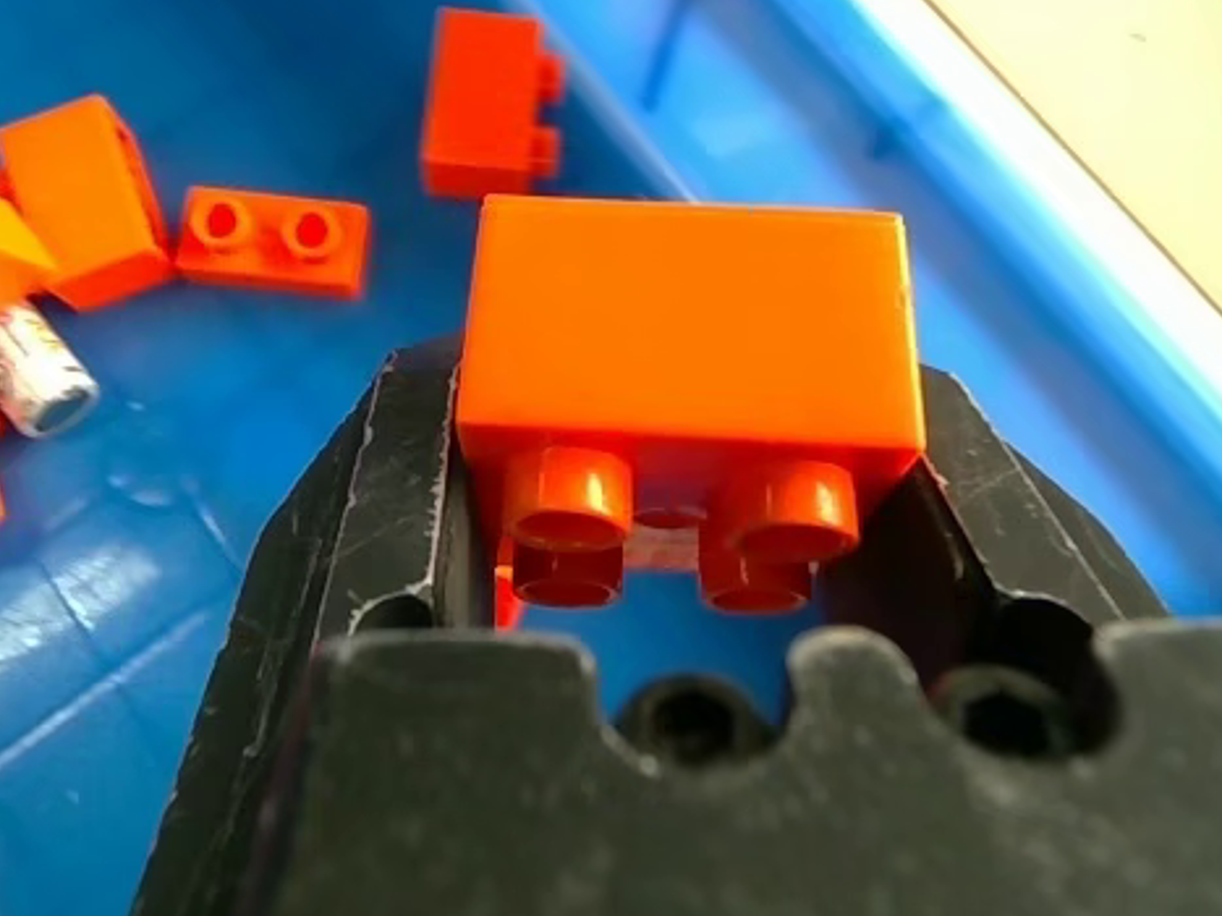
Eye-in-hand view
> Actual length of the orange brick at pixel (71, 171), please. A rough figure will do. Use a full sentence.
At full length, the orange brick at pixel (71, 171) measures close to 0.03 m.
> Can I get the width of the orange brick at pixel (71, 171)? A rough figure will do. Use a full sentence.
The true width of the orange brick at pixel (71, 171) is 0.02 m.
> At what distance from the camera does the orange brick at pixel (71, 171) appear? A rough figure will do. Use a full sentence.
The camera depth at the orange brick at pixel (71, 171) is 0.17 m.
> How far apart, point to point, are the battery at pixel (19, 359) and the orange brick at pixel (71, 171)? A rough figure will do. Use a full sentence.
The distance from the battery at pixel (19, 359) to the orange brick at pixel (71, 171) is 0.03 m.
